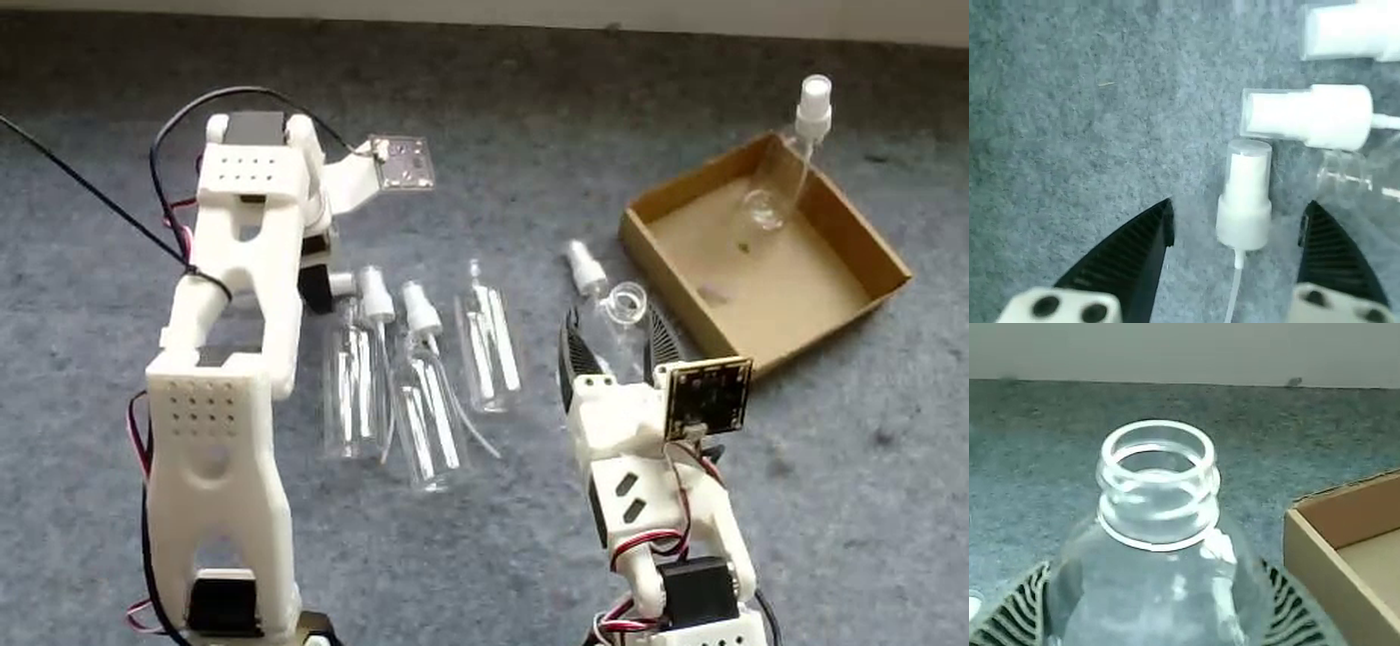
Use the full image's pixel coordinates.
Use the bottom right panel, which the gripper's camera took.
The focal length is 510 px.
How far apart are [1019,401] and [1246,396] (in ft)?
0.67

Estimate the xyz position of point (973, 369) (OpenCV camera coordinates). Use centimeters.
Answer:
(-21.2, -11.6, 50.4)

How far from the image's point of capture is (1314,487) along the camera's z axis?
0.34 metres

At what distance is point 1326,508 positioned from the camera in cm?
27.3

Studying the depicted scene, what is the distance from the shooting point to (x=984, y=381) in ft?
1.64

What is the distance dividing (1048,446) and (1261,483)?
168 millimetres

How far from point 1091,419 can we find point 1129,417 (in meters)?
0.03

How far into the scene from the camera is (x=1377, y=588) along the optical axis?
0.27 metres

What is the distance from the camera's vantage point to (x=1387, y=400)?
0.43 metres

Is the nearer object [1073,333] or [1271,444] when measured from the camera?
[1271,444]

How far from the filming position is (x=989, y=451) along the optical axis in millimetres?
395

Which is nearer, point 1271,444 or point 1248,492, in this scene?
point 1248,492

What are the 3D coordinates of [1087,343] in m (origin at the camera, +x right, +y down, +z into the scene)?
(-0.090, -0.131, 0.468)

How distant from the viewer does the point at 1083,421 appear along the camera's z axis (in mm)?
427

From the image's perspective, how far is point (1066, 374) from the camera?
490 mm

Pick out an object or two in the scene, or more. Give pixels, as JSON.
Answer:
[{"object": "uncapped bottle", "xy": [1160, 512]}]

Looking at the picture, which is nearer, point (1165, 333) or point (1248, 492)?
point (1248, 492)

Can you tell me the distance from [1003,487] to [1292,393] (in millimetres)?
251
